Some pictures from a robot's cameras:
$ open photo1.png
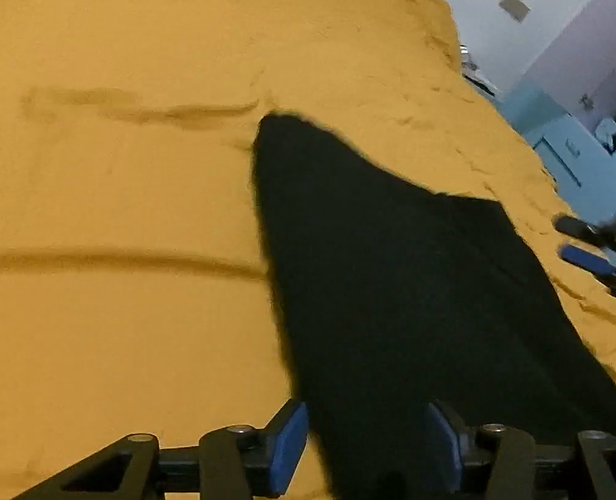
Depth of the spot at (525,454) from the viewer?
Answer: 7.7 centimeters
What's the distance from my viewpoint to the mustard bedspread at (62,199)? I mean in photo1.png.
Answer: 27.0 centimeters
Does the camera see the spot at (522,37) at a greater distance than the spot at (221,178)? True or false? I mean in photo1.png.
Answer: true
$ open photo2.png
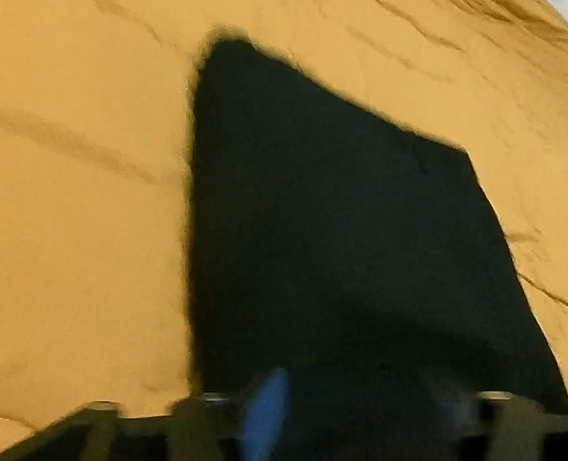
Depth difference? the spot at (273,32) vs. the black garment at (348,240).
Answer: 23.6 centimeters
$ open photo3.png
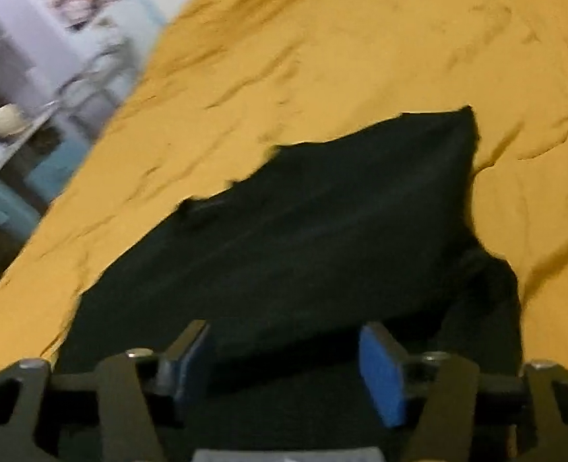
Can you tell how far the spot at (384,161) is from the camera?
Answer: 42.6 centimeters
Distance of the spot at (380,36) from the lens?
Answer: 69.6 centimeters
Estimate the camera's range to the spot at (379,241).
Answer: 34.6 centimeters
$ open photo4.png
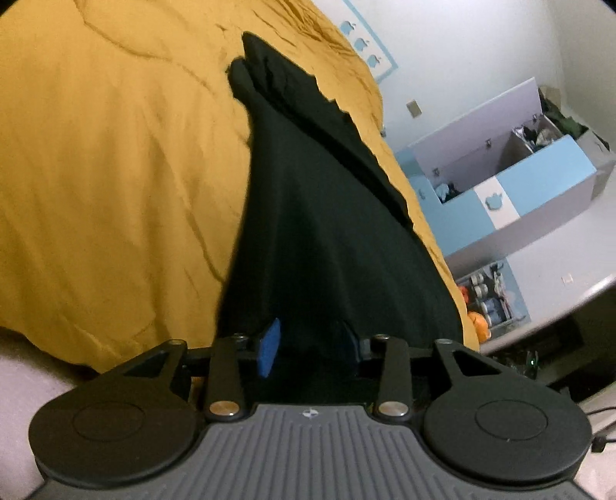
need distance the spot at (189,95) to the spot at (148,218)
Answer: 7.2 centimeters
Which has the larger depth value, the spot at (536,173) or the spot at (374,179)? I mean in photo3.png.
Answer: the spot at (374,179)
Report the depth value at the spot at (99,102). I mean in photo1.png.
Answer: 36.3 centimeters
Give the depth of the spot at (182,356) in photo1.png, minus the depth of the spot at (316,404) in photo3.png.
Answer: -5.2 centimeters
